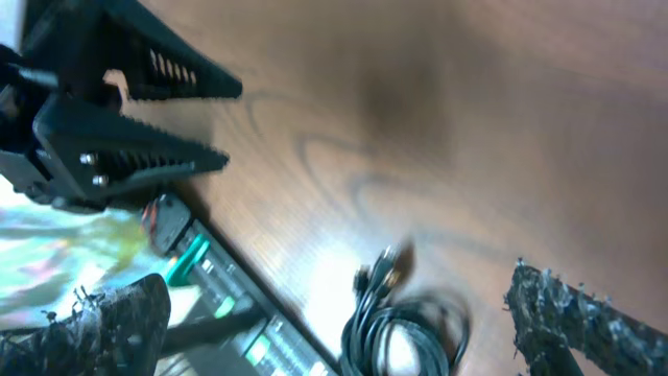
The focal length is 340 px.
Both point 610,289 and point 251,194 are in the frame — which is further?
point 251,194

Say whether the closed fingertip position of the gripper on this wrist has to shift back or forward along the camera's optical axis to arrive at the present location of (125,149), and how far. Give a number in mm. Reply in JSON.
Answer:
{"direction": "forward", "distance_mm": 66}

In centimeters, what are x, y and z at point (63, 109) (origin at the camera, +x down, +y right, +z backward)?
(-3.4, -11.7, -14.6)

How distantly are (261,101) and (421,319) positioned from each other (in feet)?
1.120

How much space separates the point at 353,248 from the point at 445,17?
29.0cm

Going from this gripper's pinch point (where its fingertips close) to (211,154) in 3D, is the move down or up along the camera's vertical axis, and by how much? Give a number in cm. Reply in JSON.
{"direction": "up", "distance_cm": 5.2}

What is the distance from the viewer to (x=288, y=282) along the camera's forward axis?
0.403 metres

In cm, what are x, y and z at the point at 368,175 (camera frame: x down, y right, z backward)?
(-1.2, 4.4, -39.2)

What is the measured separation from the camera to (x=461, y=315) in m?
0.327

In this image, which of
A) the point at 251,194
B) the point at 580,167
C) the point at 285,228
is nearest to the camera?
the point at 580,167

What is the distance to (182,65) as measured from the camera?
0.203 m

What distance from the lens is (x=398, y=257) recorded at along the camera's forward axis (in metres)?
0.361

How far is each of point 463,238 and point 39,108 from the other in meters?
0.340

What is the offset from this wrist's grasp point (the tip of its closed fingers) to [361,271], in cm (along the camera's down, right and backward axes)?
(5.9, 3.4, -27.8)

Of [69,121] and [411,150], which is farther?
[411,150]

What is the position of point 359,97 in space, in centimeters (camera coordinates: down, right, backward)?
(-10.9, 3.5, -41.7)

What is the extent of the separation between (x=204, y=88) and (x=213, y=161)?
0.061 metres

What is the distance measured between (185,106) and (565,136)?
0.505 m

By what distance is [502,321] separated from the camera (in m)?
0.314

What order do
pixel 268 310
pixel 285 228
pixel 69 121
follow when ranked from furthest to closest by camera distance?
pixel 285 228, pixel 268 310, pixel 69 121

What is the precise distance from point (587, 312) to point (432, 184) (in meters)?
0.299

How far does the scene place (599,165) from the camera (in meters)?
0.309

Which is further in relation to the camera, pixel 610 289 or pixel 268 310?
pixel 268 310

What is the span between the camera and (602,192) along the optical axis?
30.4 cm

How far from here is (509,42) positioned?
0.362m

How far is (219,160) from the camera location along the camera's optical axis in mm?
186

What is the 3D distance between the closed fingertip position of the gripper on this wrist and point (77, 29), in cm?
17.9
